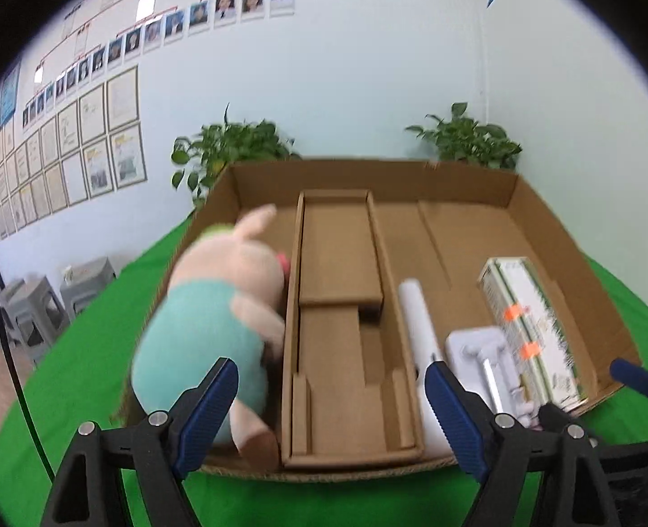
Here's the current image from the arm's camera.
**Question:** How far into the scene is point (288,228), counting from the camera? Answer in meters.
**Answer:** 0.364 m

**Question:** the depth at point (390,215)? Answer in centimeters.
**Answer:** 38.3 cm

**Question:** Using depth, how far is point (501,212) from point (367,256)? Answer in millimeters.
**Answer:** 291 mm

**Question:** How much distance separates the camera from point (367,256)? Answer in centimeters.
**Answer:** 26.6 cm

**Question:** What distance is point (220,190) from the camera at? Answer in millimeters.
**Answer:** 333 mm

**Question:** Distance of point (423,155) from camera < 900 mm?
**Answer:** No

